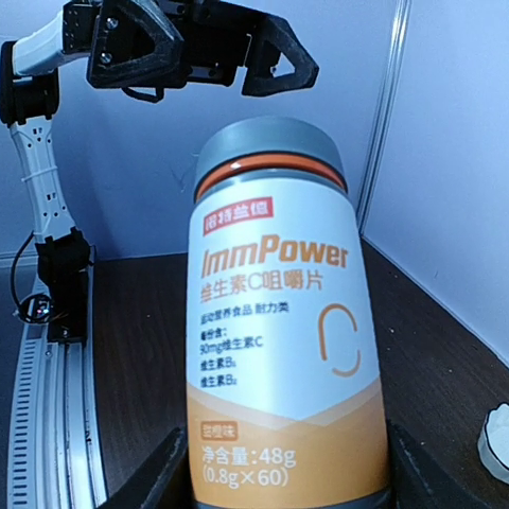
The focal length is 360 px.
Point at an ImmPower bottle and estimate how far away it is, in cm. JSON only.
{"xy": [286, 414], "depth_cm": 6.9}
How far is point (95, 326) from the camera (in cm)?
54.9
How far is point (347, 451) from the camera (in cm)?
6.8
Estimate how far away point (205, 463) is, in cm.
7.0
